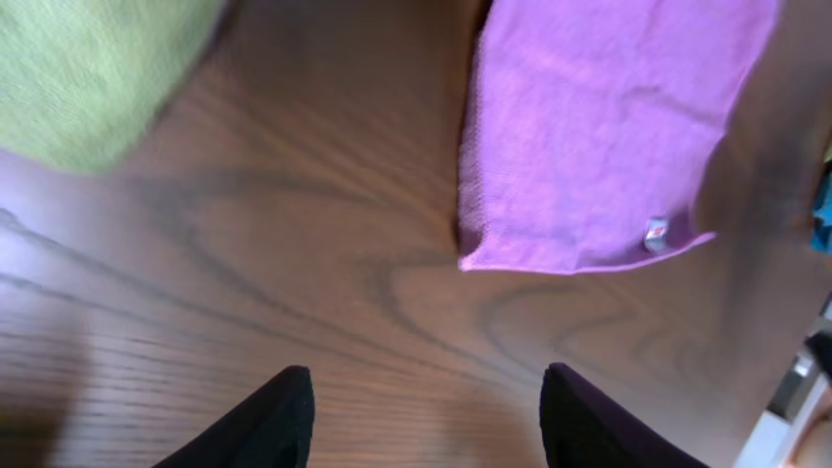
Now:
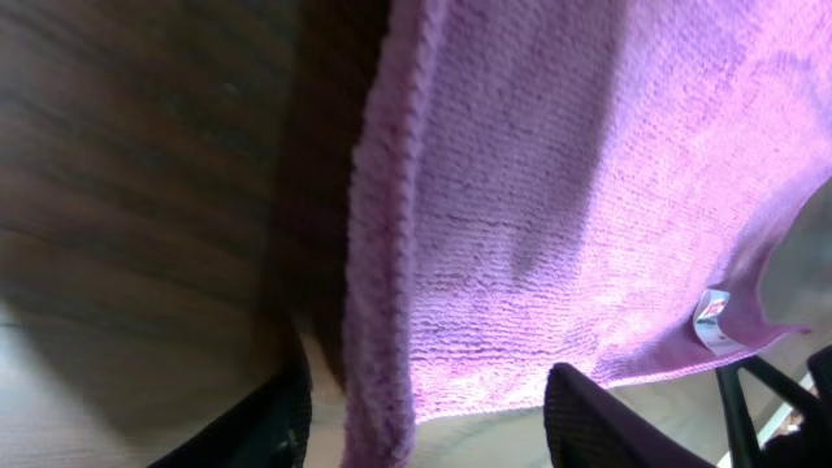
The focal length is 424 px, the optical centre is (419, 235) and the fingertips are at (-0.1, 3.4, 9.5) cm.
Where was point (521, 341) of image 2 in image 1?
[531, 229]
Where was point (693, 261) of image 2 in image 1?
[630, 199]
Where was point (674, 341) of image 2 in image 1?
[631, 251]
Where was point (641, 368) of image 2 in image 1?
[610, 263]
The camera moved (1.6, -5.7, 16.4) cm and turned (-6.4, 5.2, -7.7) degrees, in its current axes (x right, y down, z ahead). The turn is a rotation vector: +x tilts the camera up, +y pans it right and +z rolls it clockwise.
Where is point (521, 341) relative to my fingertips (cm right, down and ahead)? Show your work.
Same point in image 1: (531, 229)
Lens distortion: small
Without the rotation = (531, 229) rotated by (6.4, -5.2, 7.7) degrees = (494, 194)
Parallax in y = 194 - 341 = -147 px
Pixels from centre = 194 - 235 = -41 px
Depth = (focal length · move down - pixels from centre · move ahead) / parallax = (424 · (-5.7) - (-41) · 16.4) / (-147) = (-2416.8 - (-672.4)) / (-147) = -1744.4 / (-147) = 11.9 cm
Right of the camera = (x - centre x) · depth / focal length = (521 - 419) · 11.9 / 424 = 2.9 cm
Down from the camera = (y - centre y) · depth / focal length = (341 - 235) · 11.9 / 424 = 3.0 cm
Offset = (right, down, depth) - fingertips = (2.9, 3.0, 11.9) - (-0.1, 3.4, 9.5) = (3.0, -0.4, 2.4) cm
If I closed now, would that point be between the fingertips? no
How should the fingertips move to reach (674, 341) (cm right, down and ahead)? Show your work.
Same point in image 1: (631, 251)
Lens distortion: small
Without the rotation = (631, 251) rotated by (6.4, -5.2, 7.7) degrees = (584, 229)
Parallax in y = 229 - 341 = -112 px
Pixels from centre = 229 - 235 = -6 px
Depth = (focal length · move down - pixels from centre · move ahead) / parallax = (424 · (-5.7) - (-6) · 16.4) / (-112) = (-2416.8 - (-98.4)) / (-112) = -2318.4 / (-112) = 20.7 cm
Right of the camera ≈ 12.6 cm
Down from the camera ≈ 5.2 cm
Offset = (right, down, depth) - fingertips = (12.6, 5.2, 20.7) - (-0.1, 3.4, 9.5) = (12.7, 1.8, 11.2) cm
If I closed now, would that point be between the fingertips? no
